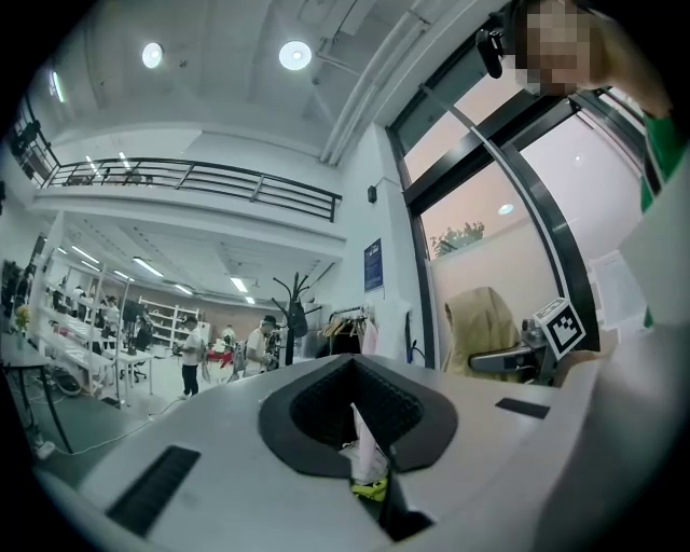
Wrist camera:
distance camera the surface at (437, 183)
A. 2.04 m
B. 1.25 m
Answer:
B.
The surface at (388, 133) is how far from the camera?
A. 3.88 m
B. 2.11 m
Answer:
B.
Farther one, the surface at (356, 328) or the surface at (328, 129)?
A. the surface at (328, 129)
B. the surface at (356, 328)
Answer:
A.
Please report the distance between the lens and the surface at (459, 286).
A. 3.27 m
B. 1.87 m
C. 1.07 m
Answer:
C.
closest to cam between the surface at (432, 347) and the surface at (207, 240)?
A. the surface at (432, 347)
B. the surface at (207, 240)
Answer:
A.
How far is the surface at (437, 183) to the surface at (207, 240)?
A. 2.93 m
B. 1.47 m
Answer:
A.
